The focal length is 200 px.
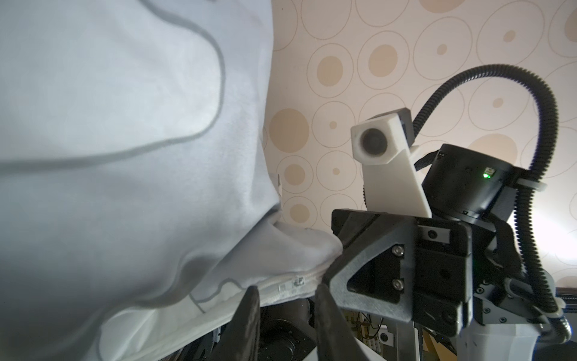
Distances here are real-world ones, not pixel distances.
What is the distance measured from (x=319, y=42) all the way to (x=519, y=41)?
1.203 ft

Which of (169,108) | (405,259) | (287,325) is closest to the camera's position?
(169,108)

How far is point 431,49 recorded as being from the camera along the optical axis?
1.318 feet

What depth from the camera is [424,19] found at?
1.285 ft

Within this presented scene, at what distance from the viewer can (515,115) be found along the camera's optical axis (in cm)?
40.4

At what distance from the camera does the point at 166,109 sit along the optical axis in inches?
2.24

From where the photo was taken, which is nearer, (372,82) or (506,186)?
(506,186)

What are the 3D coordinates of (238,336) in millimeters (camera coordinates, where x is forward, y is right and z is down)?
(63, -15, 46)

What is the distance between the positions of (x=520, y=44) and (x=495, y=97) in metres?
0.09

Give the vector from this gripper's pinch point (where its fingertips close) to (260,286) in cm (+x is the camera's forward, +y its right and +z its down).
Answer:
(2.3, -1.5, 1.0)

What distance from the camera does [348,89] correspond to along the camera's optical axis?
0.45 meters

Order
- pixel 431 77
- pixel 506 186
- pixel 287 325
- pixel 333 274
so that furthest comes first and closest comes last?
pixel 431 77
pixel 287 325
pixel 506 186
pixel 333 274

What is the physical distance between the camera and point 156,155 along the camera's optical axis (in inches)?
2.34

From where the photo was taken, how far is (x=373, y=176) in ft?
0.58

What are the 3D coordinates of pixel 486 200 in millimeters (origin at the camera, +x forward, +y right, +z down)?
(184, 183, 20)

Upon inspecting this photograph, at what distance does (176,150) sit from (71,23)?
0.03m

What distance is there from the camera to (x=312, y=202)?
1.774ft

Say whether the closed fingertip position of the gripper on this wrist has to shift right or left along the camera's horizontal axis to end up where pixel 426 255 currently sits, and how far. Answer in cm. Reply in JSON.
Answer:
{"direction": "right", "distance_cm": 10.3}

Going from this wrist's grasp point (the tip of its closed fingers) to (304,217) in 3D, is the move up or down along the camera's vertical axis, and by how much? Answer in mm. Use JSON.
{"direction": "down", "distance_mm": 53}

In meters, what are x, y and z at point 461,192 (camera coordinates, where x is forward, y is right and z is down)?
(0.191, 0.165, 0.014)

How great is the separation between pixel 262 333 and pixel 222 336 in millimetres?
234

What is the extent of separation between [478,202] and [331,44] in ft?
1.27

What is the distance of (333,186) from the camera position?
51.8cm

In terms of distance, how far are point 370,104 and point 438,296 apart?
394 millimetres

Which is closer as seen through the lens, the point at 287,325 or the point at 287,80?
the point at 287,325

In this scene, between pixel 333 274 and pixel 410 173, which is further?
pixel 410 173

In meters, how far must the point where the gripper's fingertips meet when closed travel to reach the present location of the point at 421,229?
0.12
